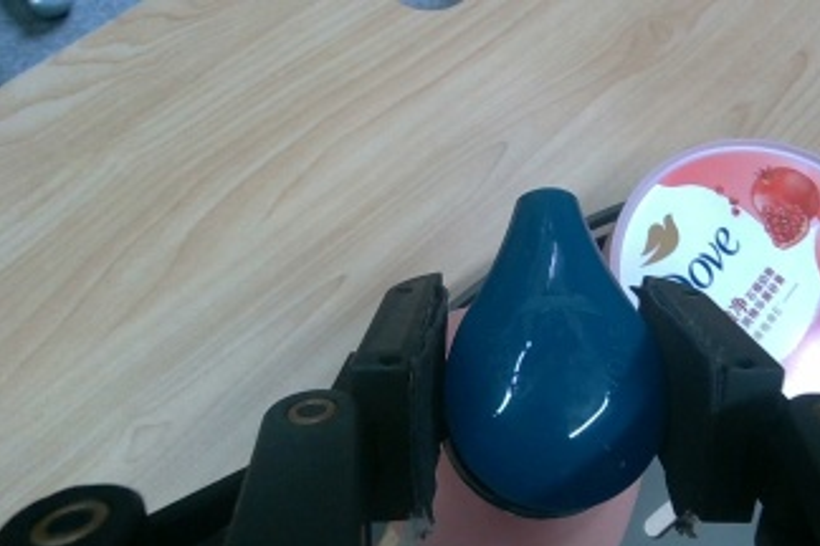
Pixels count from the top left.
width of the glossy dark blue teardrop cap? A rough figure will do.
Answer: 3 cm.
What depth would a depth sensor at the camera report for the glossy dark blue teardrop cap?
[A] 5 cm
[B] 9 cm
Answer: [B]
